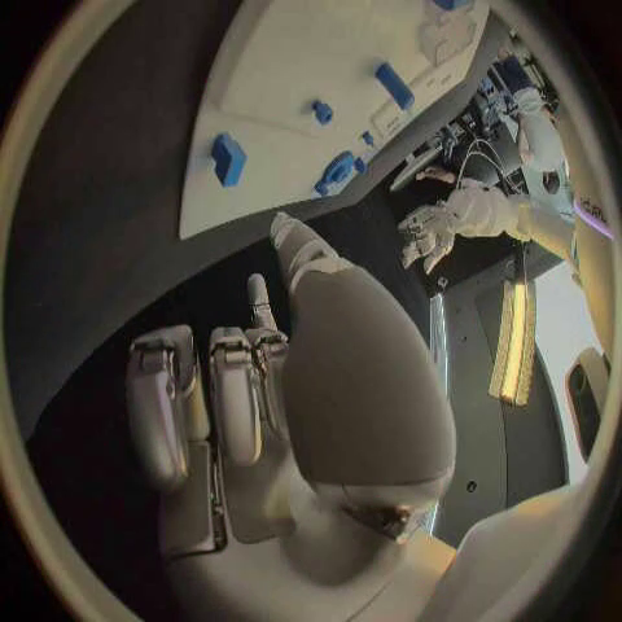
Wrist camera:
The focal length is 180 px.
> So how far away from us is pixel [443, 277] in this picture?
Roughly 2321 mm.
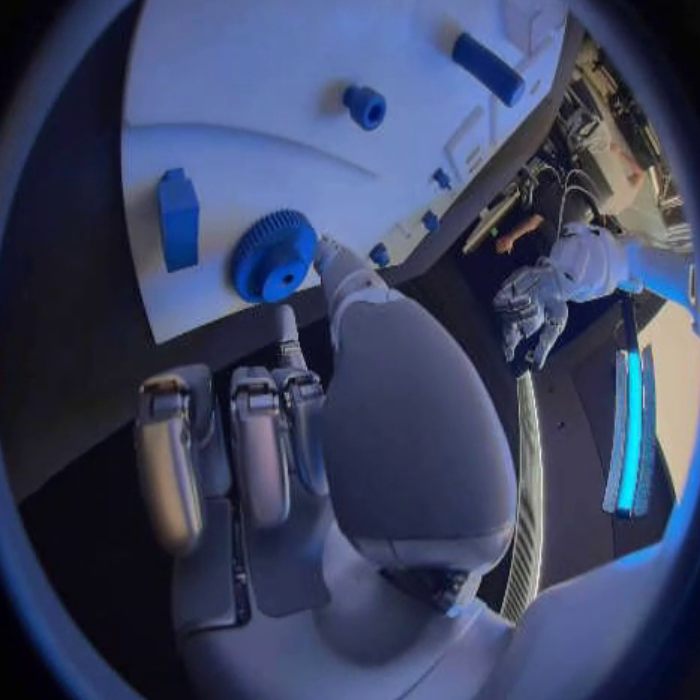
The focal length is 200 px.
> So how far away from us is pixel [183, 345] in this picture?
Roughly 130 mm.
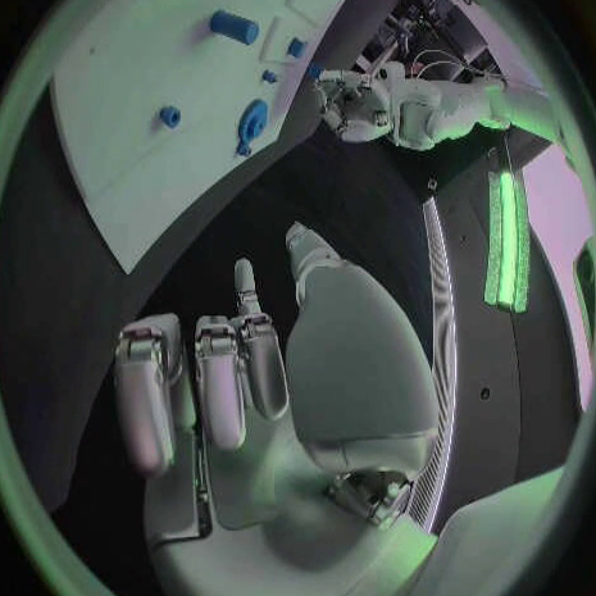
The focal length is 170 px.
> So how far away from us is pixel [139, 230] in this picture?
Roughly 140 mm.
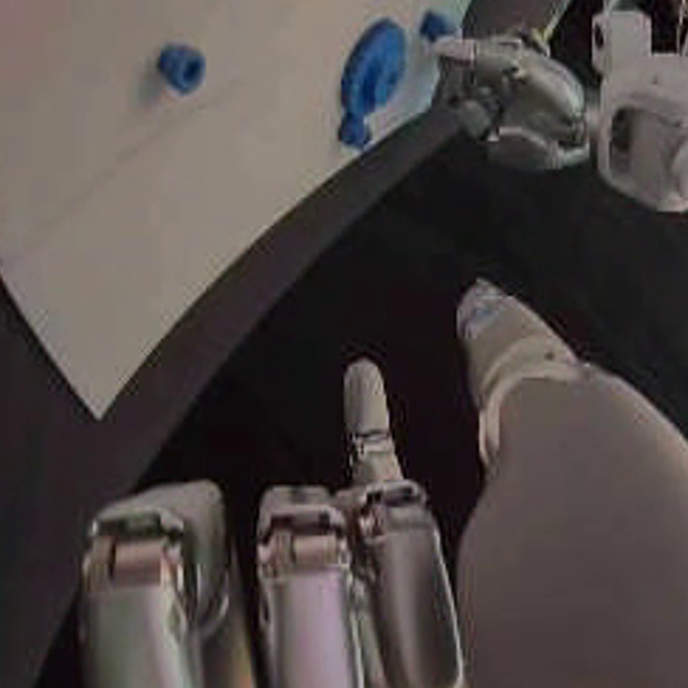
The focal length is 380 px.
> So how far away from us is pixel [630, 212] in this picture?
Roughly 1157 mm.
